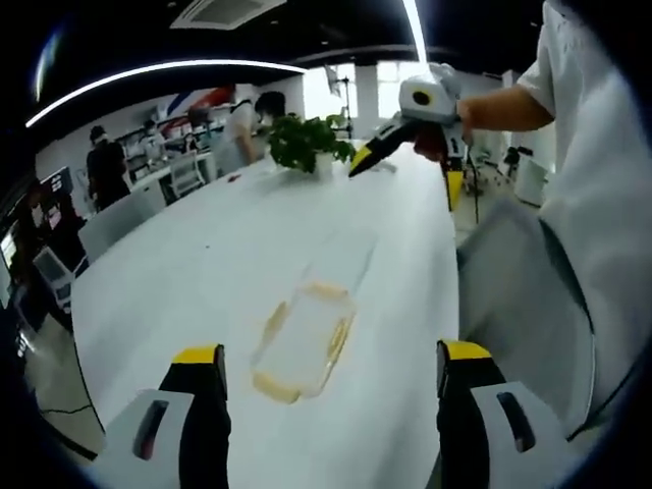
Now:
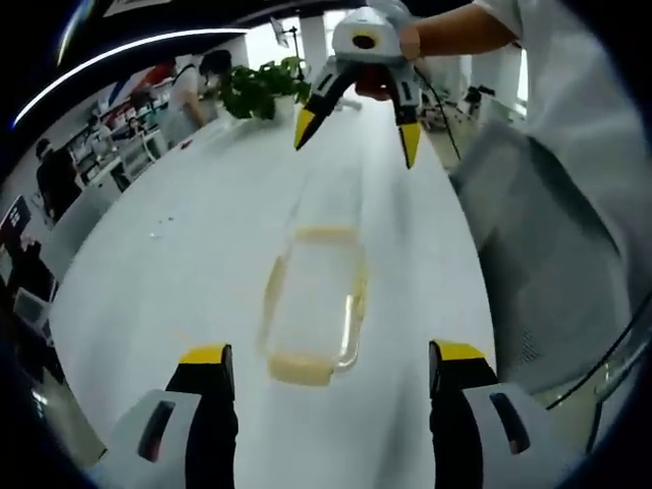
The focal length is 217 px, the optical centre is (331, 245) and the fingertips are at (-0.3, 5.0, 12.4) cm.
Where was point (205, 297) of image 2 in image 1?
[219, 316]
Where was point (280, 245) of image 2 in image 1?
[290, 291]
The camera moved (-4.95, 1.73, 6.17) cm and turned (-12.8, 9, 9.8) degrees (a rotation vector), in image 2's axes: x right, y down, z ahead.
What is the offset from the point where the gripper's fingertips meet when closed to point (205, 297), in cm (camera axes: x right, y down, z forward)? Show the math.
Same point in image 1: (219, 316)
Lens distortion: too large to triangulate
Depth by eye ≈ 25.5 cm
Right of the camera ≈ -17.3 cm
Down from the camera ≈ 7.2 cm
Offset = (right, down, depth) - fingertips = (-17.3, 7.2, 25.5) - (-0.3, 5.0, 12.4) = (-17.0, 2.2, 13.1) cm
Between the fingers? no
